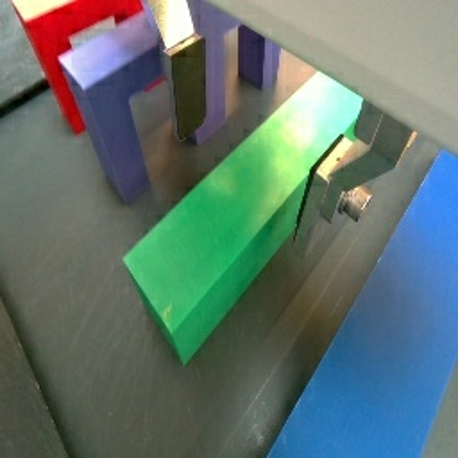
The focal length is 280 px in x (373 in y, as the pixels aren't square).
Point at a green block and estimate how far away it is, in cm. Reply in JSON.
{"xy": [195, 263], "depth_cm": 12.6}
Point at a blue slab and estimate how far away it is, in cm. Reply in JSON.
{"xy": [380, 387], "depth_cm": 10.2}
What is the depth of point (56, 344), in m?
0.15
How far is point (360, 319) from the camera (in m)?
0.11
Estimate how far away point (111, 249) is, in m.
0.17
